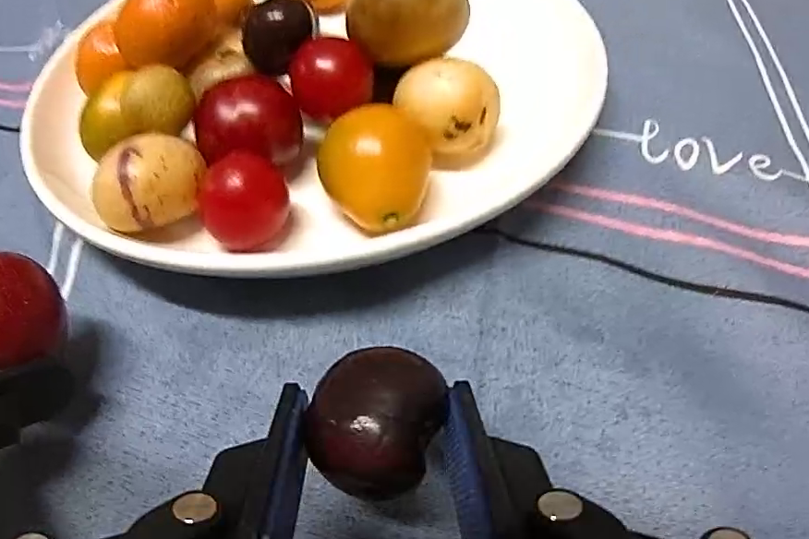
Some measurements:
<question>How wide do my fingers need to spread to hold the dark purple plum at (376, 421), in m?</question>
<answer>0.026 meters.</answer>
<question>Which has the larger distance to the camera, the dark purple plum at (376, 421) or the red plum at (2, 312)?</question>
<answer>The red plum.</answer>
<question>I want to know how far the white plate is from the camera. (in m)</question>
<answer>0.219 meters.</answer>
